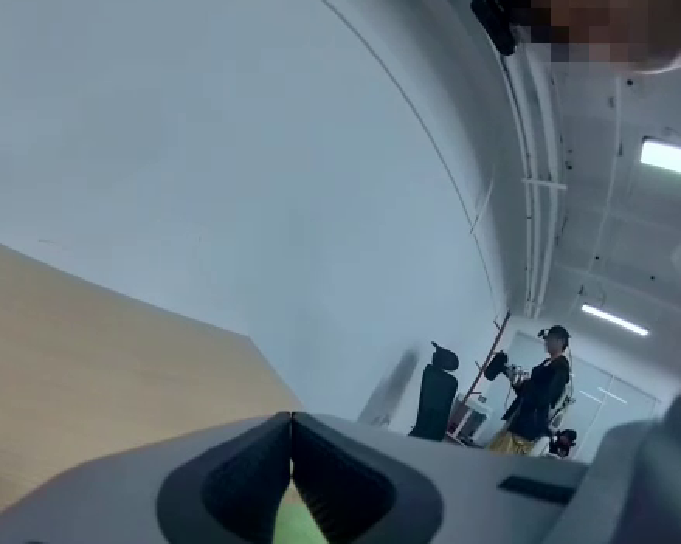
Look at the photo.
true distance the surface at column 311, row 278 to the surface at column 357, row 392 (inches):
36.8
true distance the surface at column 191, row 245 to the surface at column 143, row 179 (inches):
9.5
true distance the surface at column 146, row 236 to the surface at column 300, row 81 (inches):
29.1
closer: the surface at column 262, row 81 or the surface at column 146, row 236:
surface at column 146, row 236
